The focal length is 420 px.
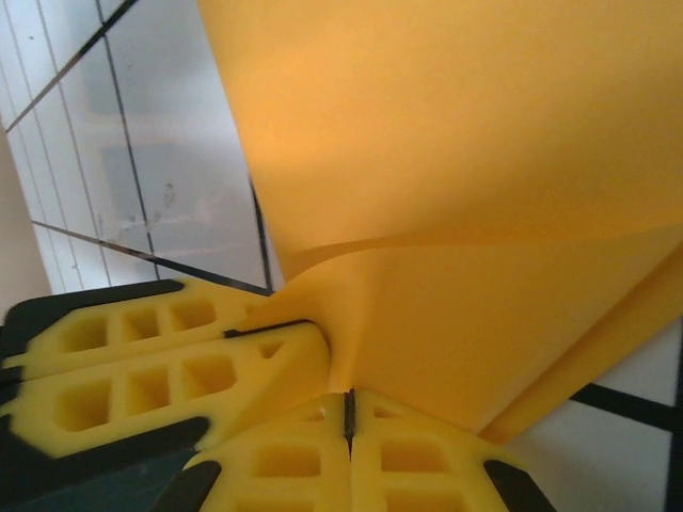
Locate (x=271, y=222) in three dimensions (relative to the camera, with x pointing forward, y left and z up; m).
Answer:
(0.116, 0.019, 0.010)

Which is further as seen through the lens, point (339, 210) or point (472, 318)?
point (339, 210)

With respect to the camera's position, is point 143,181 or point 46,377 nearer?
point 46,377

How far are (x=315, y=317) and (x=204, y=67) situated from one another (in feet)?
0.269

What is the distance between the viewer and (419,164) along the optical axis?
0.076 metres

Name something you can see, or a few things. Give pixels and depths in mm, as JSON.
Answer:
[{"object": "desk", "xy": [172, 160], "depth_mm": 157}]

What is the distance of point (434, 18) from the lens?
67 millimetres

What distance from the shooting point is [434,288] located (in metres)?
0.075

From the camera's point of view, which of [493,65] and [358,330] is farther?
[358,330]

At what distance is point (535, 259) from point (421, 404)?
38mm

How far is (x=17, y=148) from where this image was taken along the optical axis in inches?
17.18

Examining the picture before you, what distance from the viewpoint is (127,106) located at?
0.177 m

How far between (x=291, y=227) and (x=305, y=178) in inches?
0.58

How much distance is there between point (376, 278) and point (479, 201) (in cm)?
2.5

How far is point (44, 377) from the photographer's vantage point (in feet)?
0.278

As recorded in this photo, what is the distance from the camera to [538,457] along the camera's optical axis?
0.074 metres

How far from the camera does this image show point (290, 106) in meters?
0.097

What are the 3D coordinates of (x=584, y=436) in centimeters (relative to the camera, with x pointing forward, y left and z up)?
(6.7, -3.9, -2.8)
